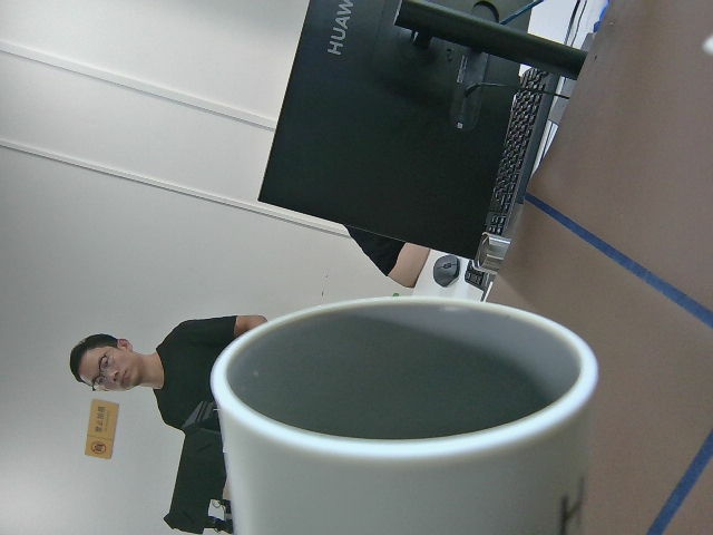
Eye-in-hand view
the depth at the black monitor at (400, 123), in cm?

Roughly 70 cm from the viewpoint.

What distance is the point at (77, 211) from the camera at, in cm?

It's 255 cm away.

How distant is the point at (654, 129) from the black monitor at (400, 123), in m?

roughly 0.32 m

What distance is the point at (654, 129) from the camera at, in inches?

That's 19 in.

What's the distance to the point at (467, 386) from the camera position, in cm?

15 cm, roughly.

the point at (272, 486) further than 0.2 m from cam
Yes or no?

no

